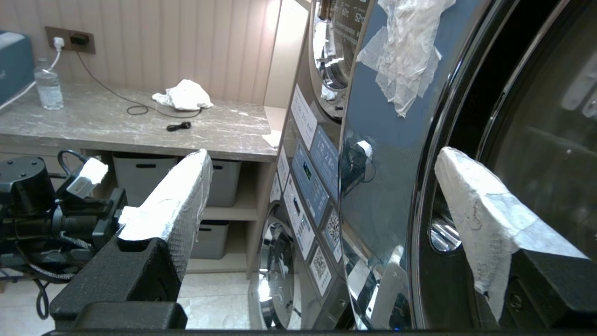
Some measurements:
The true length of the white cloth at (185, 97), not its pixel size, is 0.9 ft.
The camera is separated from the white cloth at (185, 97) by 4.8 ft.
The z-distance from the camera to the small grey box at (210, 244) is 5.6 ft.
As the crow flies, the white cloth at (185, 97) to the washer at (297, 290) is 3.4 ft.
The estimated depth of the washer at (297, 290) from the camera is 3.0 ft.
